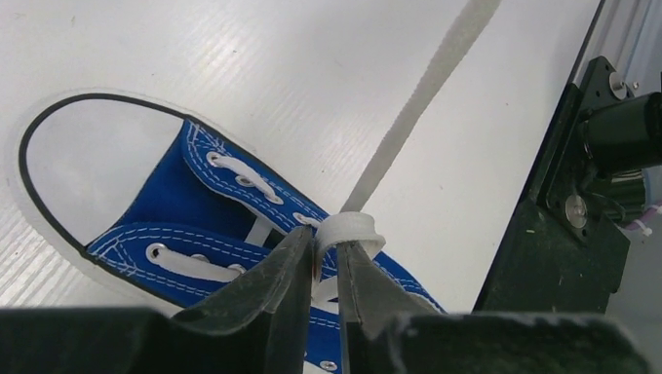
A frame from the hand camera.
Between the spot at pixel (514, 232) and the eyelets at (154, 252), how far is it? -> about 27.0 cm
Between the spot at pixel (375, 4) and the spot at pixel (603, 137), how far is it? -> about 22.8 cm
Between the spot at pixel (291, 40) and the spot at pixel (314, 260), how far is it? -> about 17.9 cm
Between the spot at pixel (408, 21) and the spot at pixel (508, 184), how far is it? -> about 15.2 cm
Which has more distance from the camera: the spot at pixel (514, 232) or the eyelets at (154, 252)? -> the spot at pixel (514, 232)
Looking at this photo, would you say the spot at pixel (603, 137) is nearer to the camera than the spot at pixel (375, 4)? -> nope
